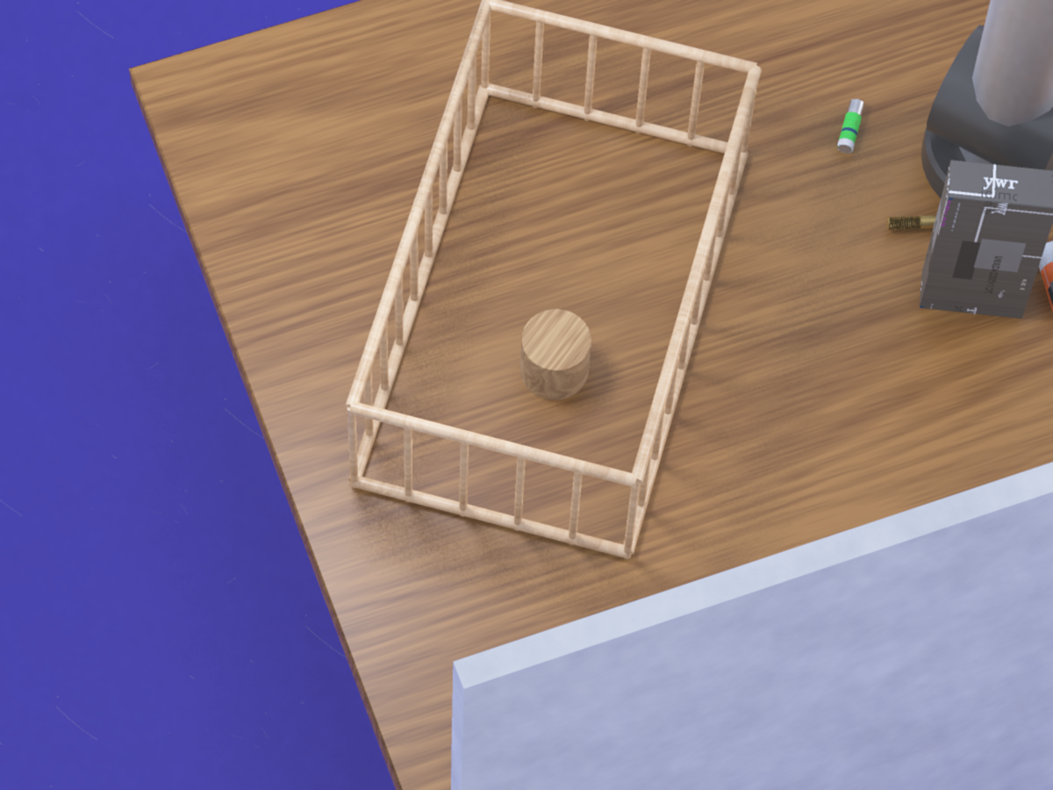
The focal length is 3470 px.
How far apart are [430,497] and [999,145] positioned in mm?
579

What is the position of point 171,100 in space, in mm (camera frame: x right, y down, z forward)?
(-319, -265, 3116)

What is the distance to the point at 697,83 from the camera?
301.5 cm

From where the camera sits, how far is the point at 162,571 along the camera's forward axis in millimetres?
3667

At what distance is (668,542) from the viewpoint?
2930mm

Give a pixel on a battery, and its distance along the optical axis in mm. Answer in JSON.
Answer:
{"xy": [850, 125], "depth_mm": 3106}

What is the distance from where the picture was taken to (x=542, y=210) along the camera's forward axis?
121.03 inches

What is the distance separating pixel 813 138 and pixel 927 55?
0.14 meters

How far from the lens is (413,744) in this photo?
2841mm

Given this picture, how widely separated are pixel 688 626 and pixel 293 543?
1.46m

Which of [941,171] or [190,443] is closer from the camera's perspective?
[941,171]

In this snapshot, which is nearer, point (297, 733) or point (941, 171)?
point (941, 171)

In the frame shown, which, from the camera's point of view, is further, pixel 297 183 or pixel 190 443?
pixel 190 443

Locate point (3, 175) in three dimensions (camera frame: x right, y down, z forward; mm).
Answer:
(-586, -246, 3883)

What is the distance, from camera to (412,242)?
113.74 inches

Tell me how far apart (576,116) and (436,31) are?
15.8 centimetres

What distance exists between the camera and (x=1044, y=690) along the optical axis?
2.66 meters

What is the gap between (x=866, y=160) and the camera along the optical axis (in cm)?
310.6
